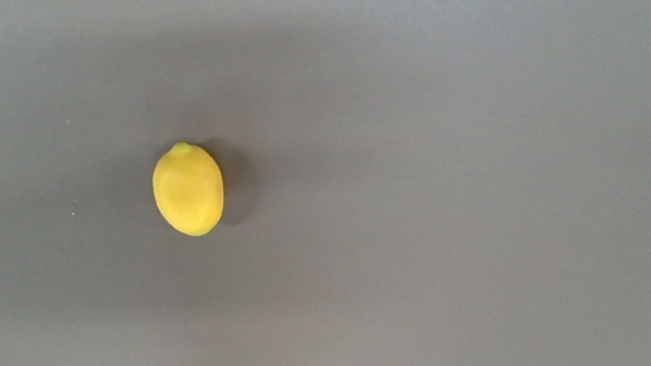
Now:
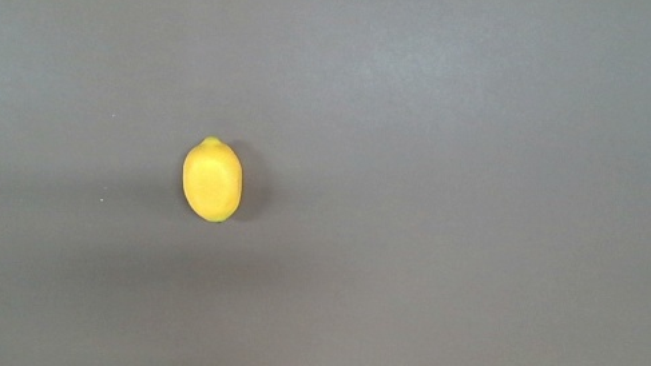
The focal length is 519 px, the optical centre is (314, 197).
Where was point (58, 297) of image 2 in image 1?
[48, 312]
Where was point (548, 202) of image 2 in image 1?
[579, 180]
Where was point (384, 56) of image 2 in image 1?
[377, 25]
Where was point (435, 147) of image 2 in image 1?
[444, 128]
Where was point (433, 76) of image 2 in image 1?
[439, 44]
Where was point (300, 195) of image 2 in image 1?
[291, 193]
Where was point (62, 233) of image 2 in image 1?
[38, 250]
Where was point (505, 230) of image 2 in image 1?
[528, 214]
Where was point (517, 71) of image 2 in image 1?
[544, 29]
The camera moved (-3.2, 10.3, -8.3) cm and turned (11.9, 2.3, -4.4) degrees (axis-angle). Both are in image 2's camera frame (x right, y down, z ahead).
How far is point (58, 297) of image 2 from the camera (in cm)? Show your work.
In image 1: (48, 312)
Lens distortion: small
Without the rotation = (48, 312) rotated by (-11.9, -2.3, 4.4) degrees = (-12, 412)
Disparity in y = 412 − 297 = 115 px
Pixels from centre = 412 − 197 = 215 px
Depth = (focal length × move down − pixels from centre × move ahead) / disparity = (519 × 10.3 − 215 × (-8.3)) / 115 = (5345.7 − (-1784.5)) / 115 = 7130.2 / 115 = 62.0 cm
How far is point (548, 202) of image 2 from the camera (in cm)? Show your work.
In image 1: (579, 180)
Lens distortion: small
Without the rotation = (579, 180) rotated by (-11.9, -2.3, 4.4) degrees = (554, 308)
Disparity in y = 308 − 202 = 106 px
Pixels from centre = 308 − 197 = 111 px
Depth = (focal length × move down − pixels from centre × move ahead) / disparity = (519 × 10.3 − 111 × (-8.3)) / 106 = (5345.7 − (-921.3)) / 106 = 6267 / 106 = 59.1 cm
